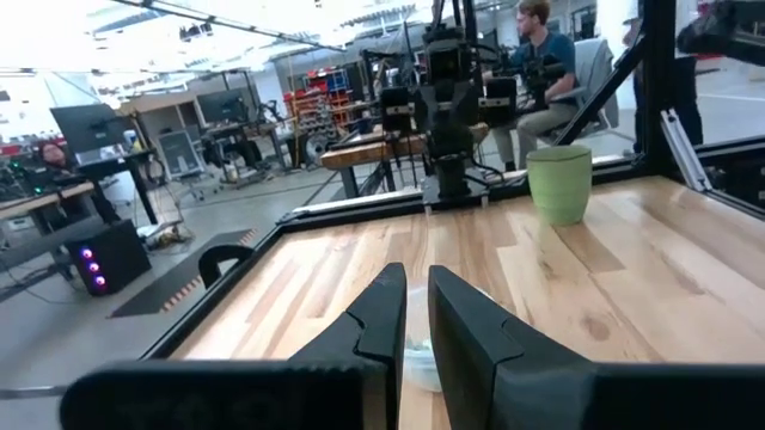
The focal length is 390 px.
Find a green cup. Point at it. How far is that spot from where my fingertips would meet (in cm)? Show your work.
Where the fingertips would meet: pixel (421, 286), depth ≈ 11.0 cm
Green cup: pixel (558, 163), depth ≈ 54.0 cm
Ahead = object depth - fingertip depth = 54.0 - 11.0 = 43.0 cm
Right of the fingertips ≈ 23.2 cm
Down from the fingertips ≈ -9.7 cm
Distance = √(ahead² + right² + down²) = √(43.0² + 23.2² + (-9.7)²) = 49.8 cm
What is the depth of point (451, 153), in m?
0.729
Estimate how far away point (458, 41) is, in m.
0.538
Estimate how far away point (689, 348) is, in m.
0.313
